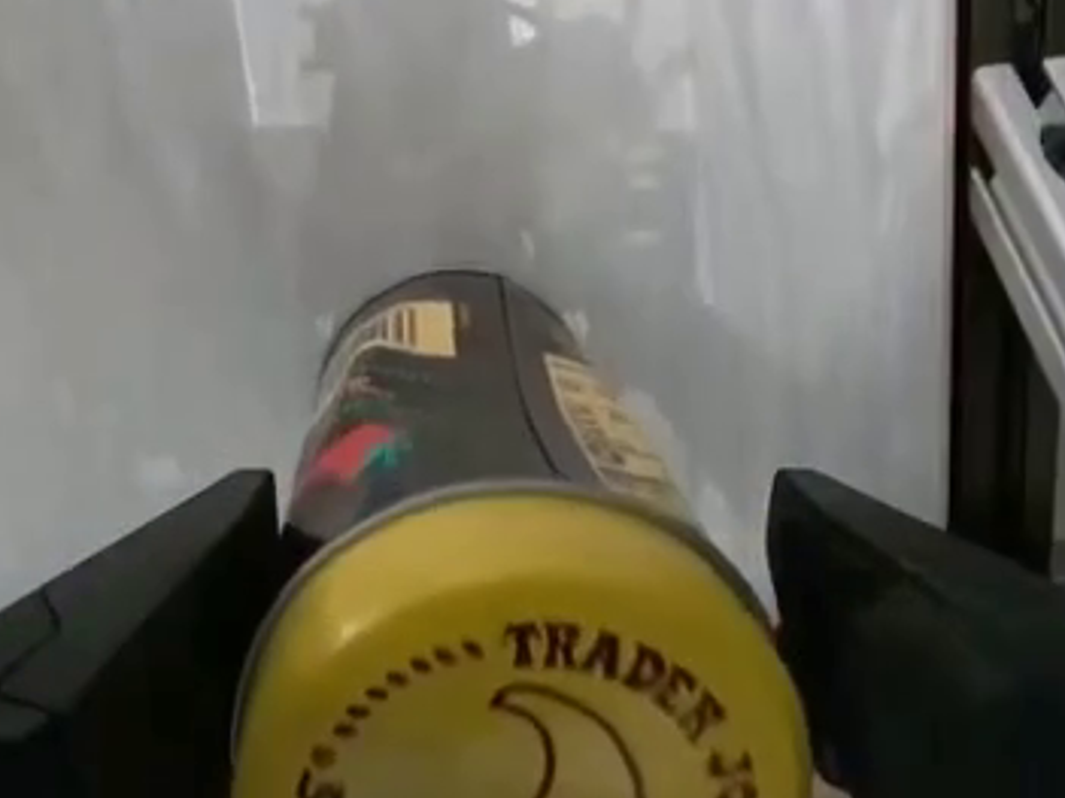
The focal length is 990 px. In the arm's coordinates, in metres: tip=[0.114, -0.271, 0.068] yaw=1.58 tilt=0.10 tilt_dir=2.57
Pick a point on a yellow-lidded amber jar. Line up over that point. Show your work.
Yellow-lidded amber jar: at (468, 402)
Spot straight below the gripper: (534, 518)
Error right in the image ≈ -0.007 m
Error up in the image ≈ 0.013 m
Image right, in the arm's axes = (cos(yaw), sin(yaw)) = (cos(1.58), sin(1.58)) = (-0.009, 1.000)
Image up, in the arm's axes = (-sin(yaw), cos(yaw)) = (-1.000, -0.009)
Move = error right × image right + error up × image up = -0.007 × (-0.009, 1.000) + 0.013 × (-1.000, -0.009) = (-0.013, -0.007) m
New position = tip + move = (0.114, -0.271) + (-0.013, -0.007) = (0.101, -0.278) m
Length of the move = √((-0.013)² + (-0.007)²) = 0.015 m
Lined up to begin with (within 0.02 m)? 0.015 < 0.02, so yes
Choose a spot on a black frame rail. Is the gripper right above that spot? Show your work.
Black frame rail: at (1014, 420)
Spot straight below the gripper: (534, 518)
Error right in the image ≈ 0.114 m
Error up in the image ≈ -0.020 m, after correcting for the viewing angle (in raw pixels, the point is above the landing spot)
Image right, in the arm's axes = (cos(yaw), sin(yaw)) = (cos(1.58), sin(1.58)) = (-0.009, 1.000)
Image up, in the arm's axes = (-sin(yaw), cos(yaw)) = (-1.000, -0.009)
Move = error right × image right + error up × image up = 0.114 × (-0.009, 1.000) + (-0.020) × (-1.000, -0.009) = (0.019, 0.114) m
New position = tip + move = (0.114, -0.271) + (0.019, 0.114) = (0.133, -0.157) m
Length of the move = √(0.019² + 0.114²) = 0.116 m
Lined up (within 0.02 m)? 0.116 ≥ 0.02, so no
